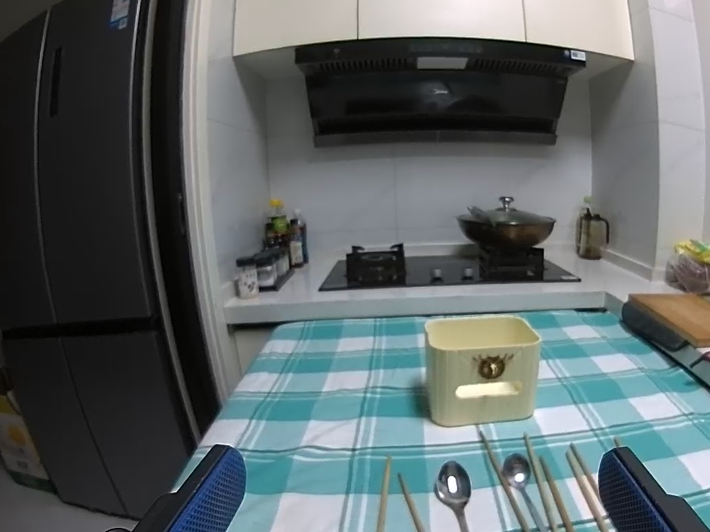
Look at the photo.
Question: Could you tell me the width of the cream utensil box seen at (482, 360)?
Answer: 16.1 centimeters

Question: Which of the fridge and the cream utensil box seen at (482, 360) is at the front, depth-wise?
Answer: the cream utensil box

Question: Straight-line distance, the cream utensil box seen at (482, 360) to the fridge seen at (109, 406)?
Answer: 117.6 centimeters

